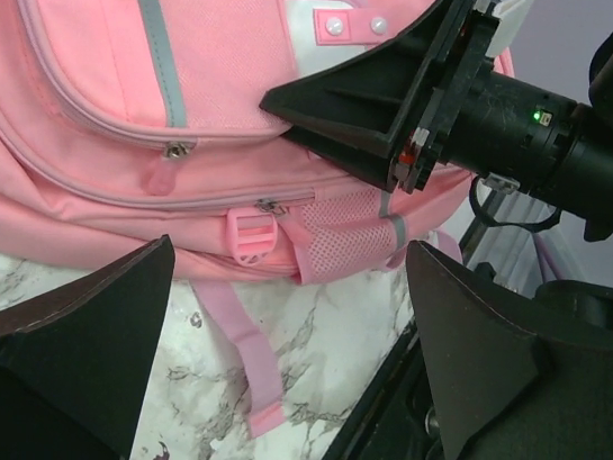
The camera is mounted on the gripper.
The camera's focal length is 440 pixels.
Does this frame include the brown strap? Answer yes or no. no
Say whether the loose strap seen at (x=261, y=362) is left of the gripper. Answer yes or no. yes
